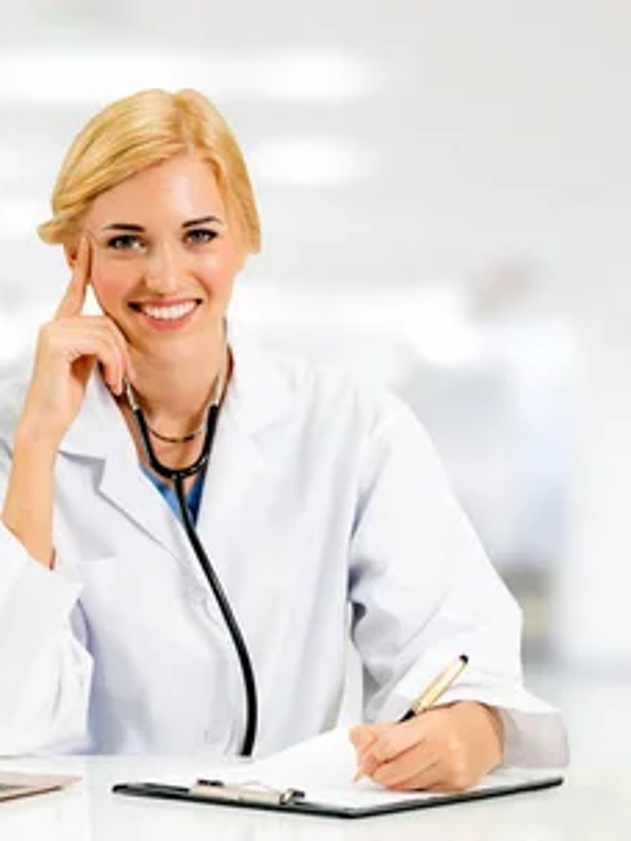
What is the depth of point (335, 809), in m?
1.916
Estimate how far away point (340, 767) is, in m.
2.035
